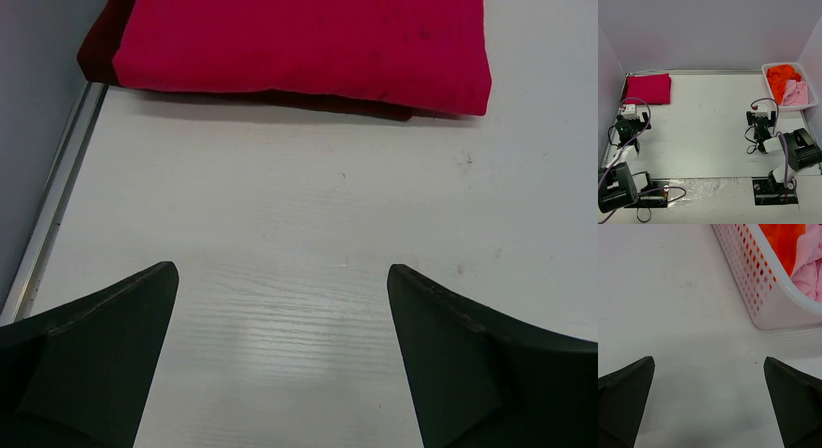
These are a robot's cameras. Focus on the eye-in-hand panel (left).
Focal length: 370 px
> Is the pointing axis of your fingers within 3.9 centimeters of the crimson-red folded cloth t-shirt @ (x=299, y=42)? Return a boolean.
true
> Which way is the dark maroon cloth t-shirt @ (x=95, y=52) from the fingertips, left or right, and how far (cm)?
left 14.5
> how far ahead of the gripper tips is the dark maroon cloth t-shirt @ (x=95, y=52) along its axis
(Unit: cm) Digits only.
19.3
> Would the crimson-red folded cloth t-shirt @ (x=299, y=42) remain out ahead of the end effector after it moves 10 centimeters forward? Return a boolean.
true
